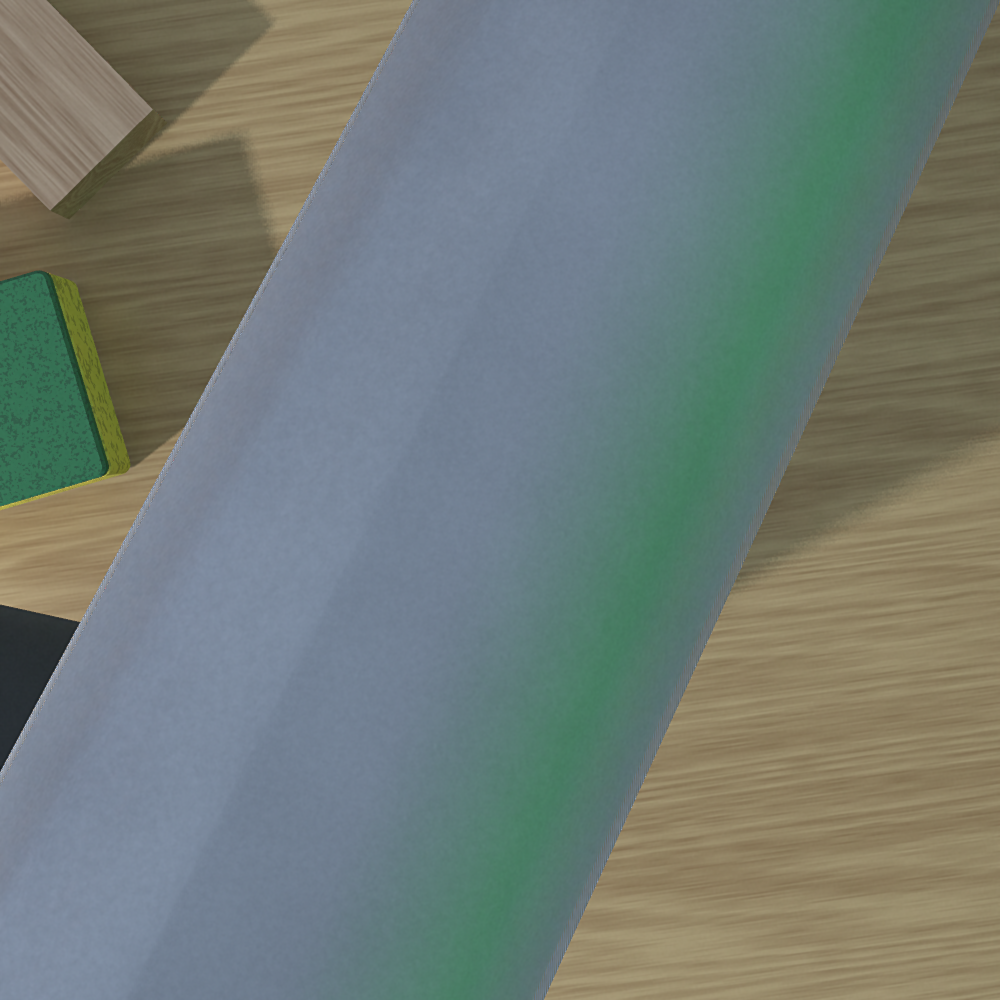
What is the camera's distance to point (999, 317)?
0.577m

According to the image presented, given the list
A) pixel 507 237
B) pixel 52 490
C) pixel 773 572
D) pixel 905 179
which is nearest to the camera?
pixel 507 237

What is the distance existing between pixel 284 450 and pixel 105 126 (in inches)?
14.69

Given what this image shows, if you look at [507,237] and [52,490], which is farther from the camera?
[52,490]

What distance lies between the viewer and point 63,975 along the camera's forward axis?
0.625 ft

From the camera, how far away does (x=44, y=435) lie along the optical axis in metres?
0.539

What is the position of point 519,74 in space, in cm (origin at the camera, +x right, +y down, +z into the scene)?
(0.2, -5.0, 21.3)

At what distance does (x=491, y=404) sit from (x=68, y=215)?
40.0 centimetres

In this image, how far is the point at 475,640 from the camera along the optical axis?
19.8cm

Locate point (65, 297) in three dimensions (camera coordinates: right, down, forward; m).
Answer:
(-0.132, -0.062, 0.553)

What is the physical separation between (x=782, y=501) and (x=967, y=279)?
91 mm

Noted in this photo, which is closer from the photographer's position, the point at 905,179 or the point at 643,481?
the point at 643,481

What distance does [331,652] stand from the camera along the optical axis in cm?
19.6

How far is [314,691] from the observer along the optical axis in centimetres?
19.5

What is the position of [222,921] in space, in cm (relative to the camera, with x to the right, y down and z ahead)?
(-2.9, 4.4, 19.0)

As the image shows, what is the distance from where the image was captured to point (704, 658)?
0.581m

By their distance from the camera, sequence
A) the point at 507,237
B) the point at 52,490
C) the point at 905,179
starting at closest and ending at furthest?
the point at 507,237 → the point at 905,179 → the point at 52,490

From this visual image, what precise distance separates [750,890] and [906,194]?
1.254 feet

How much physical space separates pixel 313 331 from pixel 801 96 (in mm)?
64

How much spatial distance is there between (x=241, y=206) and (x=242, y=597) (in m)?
0.393

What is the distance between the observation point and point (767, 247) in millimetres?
214

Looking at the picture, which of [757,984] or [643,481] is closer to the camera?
[643,481]

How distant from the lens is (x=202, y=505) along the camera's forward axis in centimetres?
20.9
